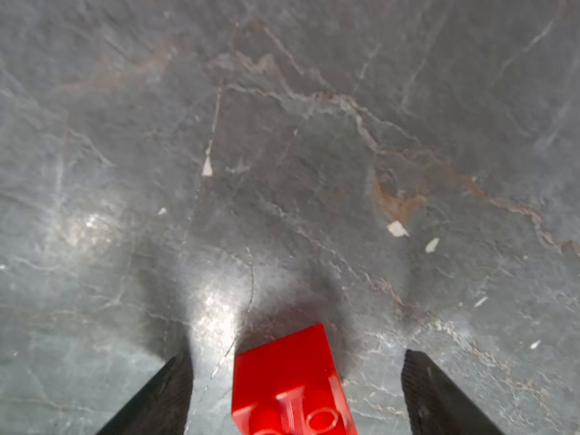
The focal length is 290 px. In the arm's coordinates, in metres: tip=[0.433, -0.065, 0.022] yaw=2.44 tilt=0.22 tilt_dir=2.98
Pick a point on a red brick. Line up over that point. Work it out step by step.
Red brick: pixel (287, 393)
Going straight down, the gripper lands at: (298, 374)
Gap right in the image ≈ -0.005 m
Gap up in the image ≈ 0.008 m, ignoring height (the point only appears below the landing spot because of the viewpoint)
Image right, in the arm's axes = (cos(yaw), sin(yaw)) = (cos(2.44), sin(2.44)) = (-0.764, 0.645)
Image up, in the arm's axes = (-sin(yaw), cos(yaw)) = (-0.645, -0.764)
Move = gap right × image right + gap up × image up = -0.005 × (-0.764, 0.645) + 0.008 × (-0.645, -0.764) = (-0.001, -0.009) m
Goal = tip + move = (0.433, -0.065) + (-0.001, -0.009) = (0.432, -0.074) m
Distance to move = √((-0.001)² + (-0.009)²) = 0.009 m
Already lined up (within 0.02 m)? 0.009 < 0.02, so yes
